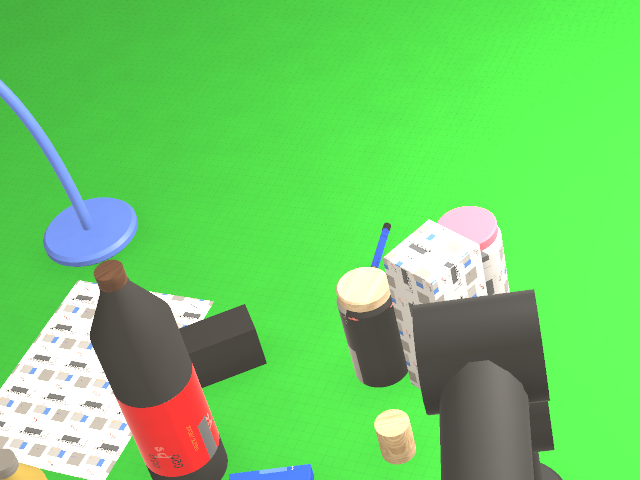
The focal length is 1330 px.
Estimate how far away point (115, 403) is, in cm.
160.9
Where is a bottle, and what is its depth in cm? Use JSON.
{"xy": [154, 380], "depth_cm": 135.5}
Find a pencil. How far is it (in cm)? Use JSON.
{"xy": [381, 245], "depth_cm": 171.2}
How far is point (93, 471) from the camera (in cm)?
153.5
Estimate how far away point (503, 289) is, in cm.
153.4
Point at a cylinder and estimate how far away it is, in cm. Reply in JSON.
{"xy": [395, 436], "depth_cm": 142.4}
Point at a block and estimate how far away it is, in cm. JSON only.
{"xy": [223, 345], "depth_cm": 156.9}
